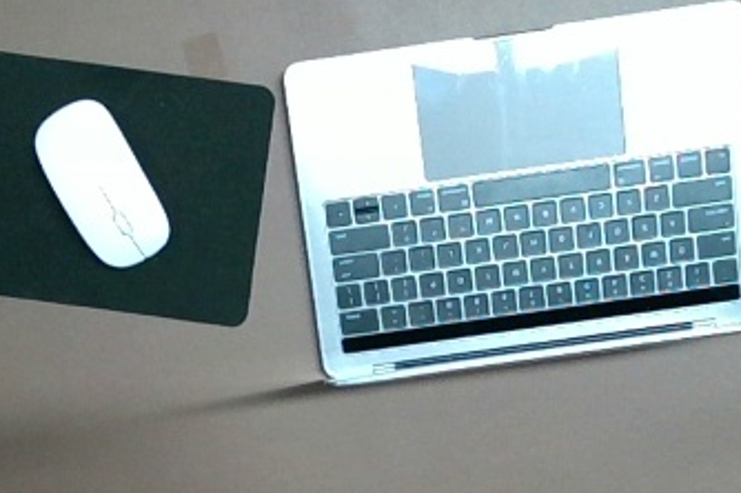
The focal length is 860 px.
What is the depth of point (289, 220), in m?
0.58
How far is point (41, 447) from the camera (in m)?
0.61
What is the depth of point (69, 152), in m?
0.56
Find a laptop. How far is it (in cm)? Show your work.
Location: (535, 196)
Edge pixels: (511, 33), (557, 357)
Size in pixels = √((557 − 511)² + (357 − 33)²) = 327 px
Actual size ≈ 21.6 cm
Distance from the camera = focal length × actual size / size in pixels = 860 × 21.6 / 327 = 56.8 cm
